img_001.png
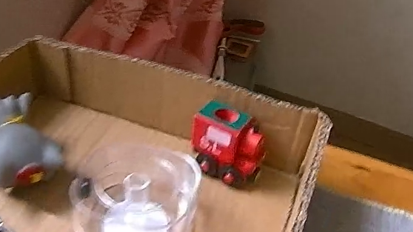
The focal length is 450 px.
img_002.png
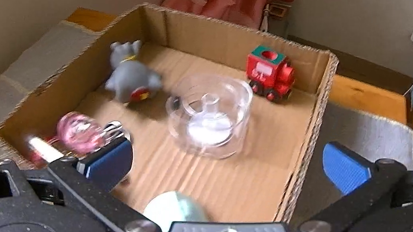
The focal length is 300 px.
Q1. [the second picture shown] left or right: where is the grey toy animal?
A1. left

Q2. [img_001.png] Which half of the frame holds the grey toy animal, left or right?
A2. left

